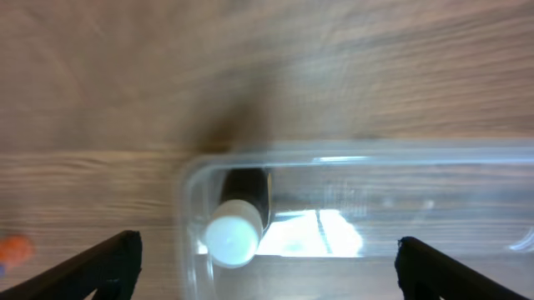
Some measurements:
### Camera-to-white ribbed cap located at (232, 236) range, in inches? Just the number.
5.4

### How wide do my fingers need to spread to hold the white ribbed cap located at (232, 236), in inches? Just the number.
1.1

